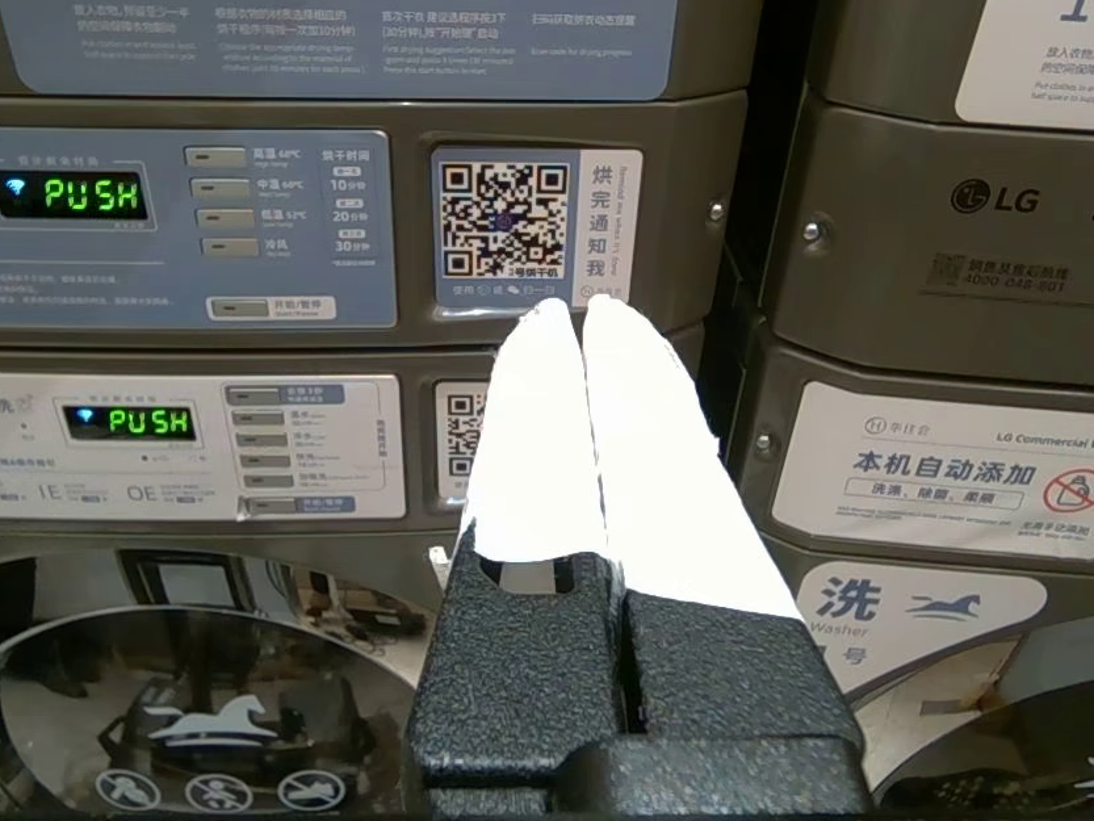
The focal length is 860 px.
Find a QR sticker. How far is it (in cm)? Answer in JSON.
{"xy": [502, 196], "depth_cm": 40.9}
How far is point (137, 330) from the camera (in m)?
0.435
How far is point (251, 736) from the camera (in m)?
0.652
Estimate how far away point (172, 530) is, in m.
0.512
